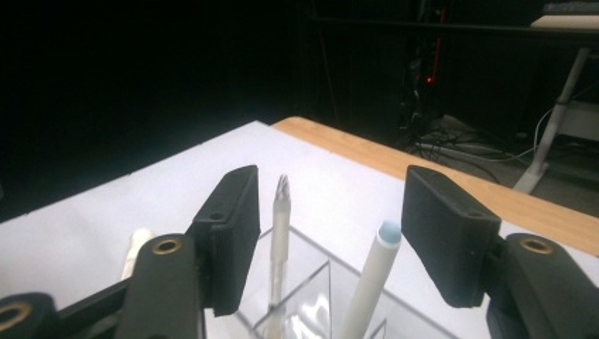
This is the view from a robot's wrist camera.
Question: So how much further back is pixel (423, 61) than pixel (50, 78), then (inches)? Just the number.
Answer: 49.7

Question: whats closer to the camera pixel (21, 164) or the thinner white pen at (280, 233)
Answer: thinner white pen at (280, 233)

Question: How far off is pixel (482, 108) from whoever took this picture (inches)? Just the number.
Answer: 65.3

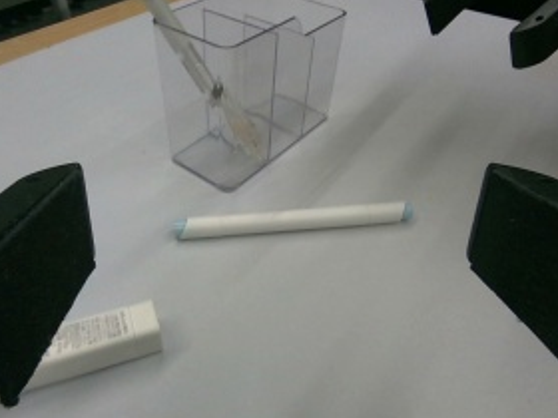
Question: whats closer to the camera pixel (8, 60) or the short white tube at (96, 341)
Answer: short white tube at (96, 341)

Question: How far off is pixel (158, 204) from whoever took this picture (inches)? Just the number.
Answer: 11.0

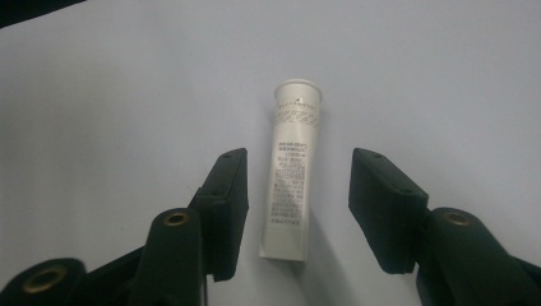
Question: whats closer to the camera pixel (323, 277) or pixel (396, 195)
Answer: pixel (396, 195)

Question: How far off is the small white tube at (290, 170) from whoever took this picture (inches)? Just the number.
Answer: 5.0

